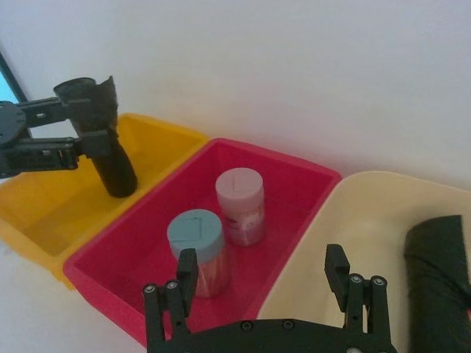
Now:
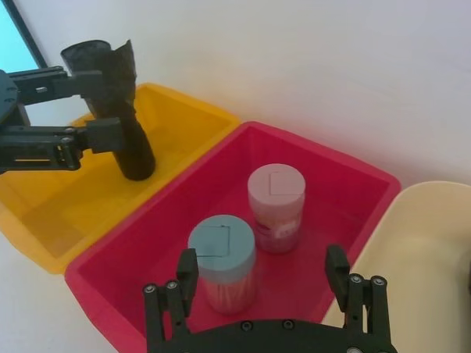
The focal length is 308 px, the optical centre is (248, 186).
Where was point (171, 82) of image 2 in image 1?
[147, 111]
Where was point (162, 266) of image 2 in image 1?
[147, 265]
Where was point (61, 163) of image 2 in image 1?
[63, 165]
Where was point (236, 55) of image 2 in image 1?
[201, 84]
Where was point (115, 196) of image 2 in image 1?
[102, 212]
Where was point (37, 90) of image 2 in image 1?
[37, 116]
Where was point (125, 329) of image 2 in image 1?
[118, 304]
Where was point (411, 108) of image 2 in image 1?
[342, 116]
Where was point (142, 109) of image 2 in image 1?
[123, 135]
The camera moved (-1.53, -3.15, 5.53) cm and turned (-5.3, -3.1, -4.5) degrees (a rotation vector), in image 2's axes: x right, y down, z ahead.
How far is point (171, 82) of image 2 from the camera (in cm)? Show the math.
In image 1: (147, 111)
Lens distortion: small
Without the rotation = (147, 111) rotated by (5.3, 3.1, 4.5) degrees = (170, 74)
Parallax in y = 74 − 82 = -8 px, too small to triangulate
Depth ≈ 45.8 cm
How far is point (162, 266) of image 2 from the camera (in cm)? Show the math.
In image 1: (147, 265)
Lens distortion: small
Without the rotation = (147, 265) rotated by (5.3, 3.1, 4.5) degrees = (162, 227)
Parallax in y = 227 − 266 = -39 px
Pixels from centre = 227 − 186 = 41 px
Depth = (focal length × move down − pixels from centre × move ahead) / parallax = (308 × (-3.15) − 41 × 5.53) / (-39) = (-970.2 − 226.73) / (-39) = -1196.93 / (-39) = 30.7 cm
